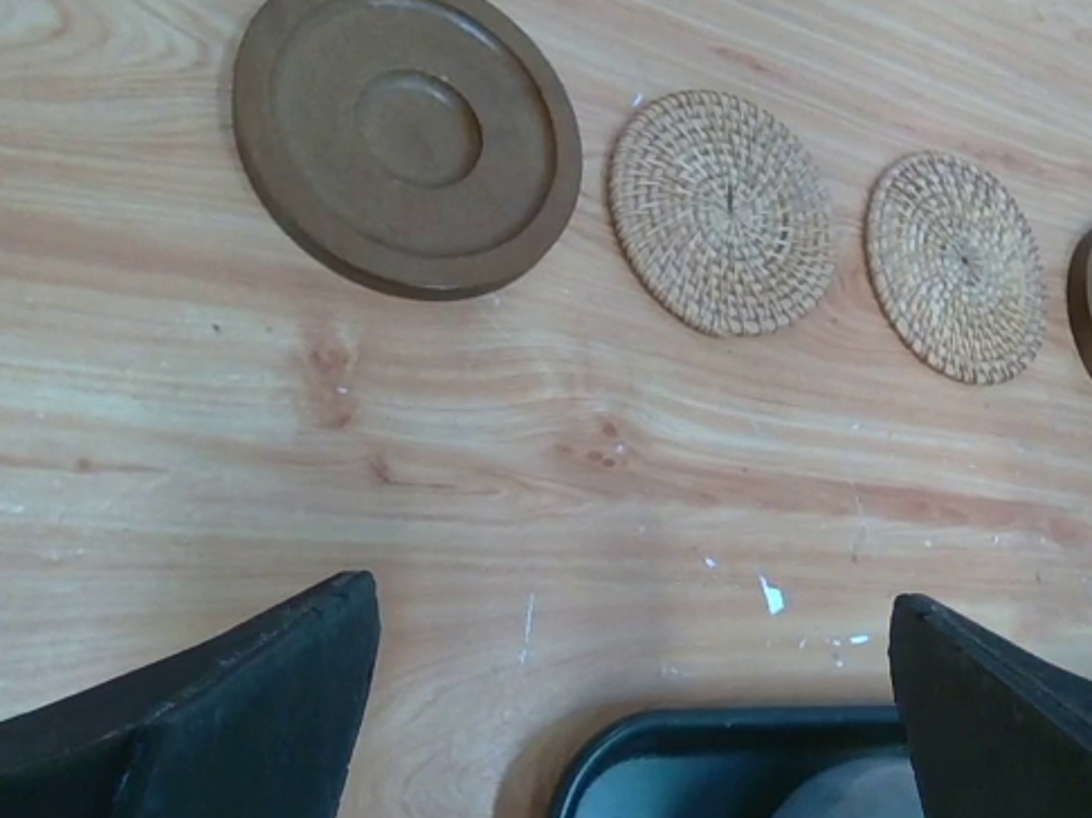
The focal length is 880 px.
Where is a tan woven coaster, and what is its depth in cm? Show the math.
Location: (717, 196)
Endpoints: (680, 92), (760, 331)
Span in the image = √((760 − 680)² + (331 − 92)²) = 252 px
True span ≈ 9.5 cm
Distance from the camera = focal length × true span ÷ span in the image = 880 × 9.5 ÷ 252 = 33.2 cm
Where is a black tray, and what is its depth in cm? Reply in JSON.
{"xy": [668, 801], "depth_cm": 28.3}
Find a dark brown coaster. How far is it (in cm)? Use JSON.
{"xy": [407, 138], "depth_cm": 27.7}
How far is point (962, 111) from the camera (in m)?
0.410
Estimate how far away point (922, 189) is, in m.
0.381
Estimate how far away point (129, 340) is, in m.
0.237
